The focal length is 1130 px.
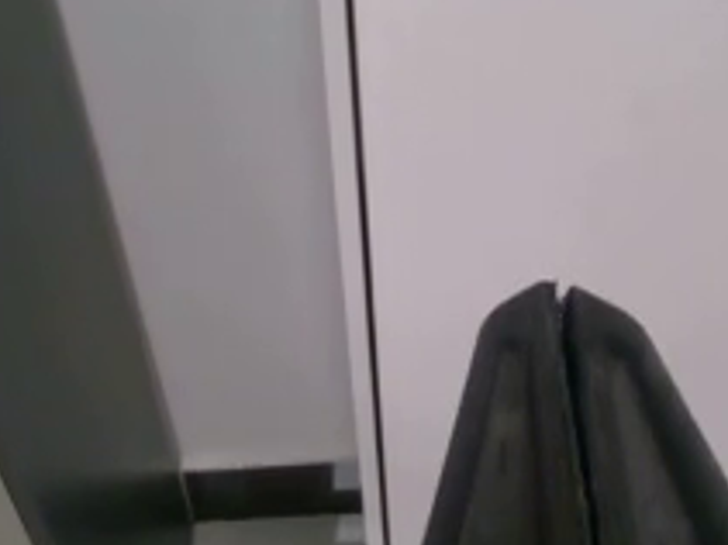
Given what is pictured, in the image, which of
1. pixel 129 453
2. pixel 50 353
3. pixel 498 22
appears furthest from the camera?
pixel 129 453

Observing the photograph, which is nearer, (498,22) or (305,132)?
(498,22)

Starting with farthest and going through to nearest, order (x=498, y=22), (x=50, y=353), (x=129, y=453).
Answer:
(x=129, y=453)
(x=50, y=353)
(x=498, y=22)

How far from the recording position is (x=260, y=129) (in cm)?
74.0

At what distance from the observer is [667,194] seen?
1.482 feet

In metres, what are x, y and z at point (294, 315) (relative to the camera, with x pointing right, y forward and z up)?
(-0.050, 0.847, -0.033)

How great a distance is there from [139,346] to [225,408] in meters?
0.107

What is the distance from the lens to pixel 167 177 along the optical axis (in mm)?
764

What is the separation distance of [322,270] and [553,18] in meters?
0.441

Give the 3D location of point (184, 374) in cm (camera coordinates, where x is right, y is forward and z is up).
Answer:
(-13.7, 88.5, -8.0)

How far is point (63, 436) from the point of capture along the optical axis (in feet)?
2.101

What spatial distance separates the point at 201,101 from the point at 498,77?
0.348 meters

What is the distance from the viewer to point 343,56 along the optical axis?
1.335 feet

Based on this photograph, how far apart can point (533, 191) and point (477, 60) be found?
0.065 meters

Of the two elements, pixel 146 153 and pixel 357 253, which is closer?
pixel 357 253

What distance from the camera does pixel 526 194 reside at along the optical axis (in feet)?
1.477

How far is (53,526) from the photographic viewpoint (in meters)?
0.615

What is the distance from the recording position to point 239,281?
2.702ft

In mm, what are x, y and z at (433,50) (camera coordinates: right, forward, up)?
(25, 405, 77)

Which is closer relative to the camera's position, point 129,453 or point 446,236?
point 446,236

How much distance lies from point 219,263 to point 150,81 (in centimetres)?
15.0

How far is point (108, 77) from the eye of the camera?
28.13 inches

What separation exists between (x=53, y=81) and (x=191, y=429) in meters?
0.355
